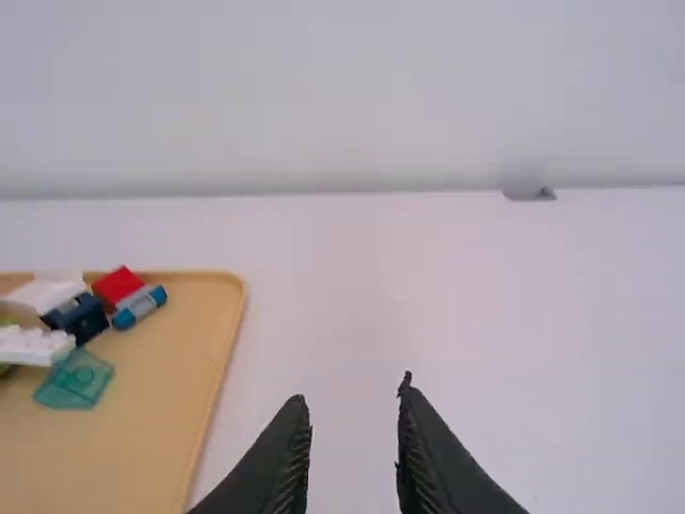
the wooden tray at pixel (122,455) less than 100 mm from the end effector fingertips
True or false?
False
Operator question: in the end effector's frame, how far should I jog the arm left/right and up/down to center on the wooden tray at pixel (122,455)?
Left: 145 mm / down: 153 mm
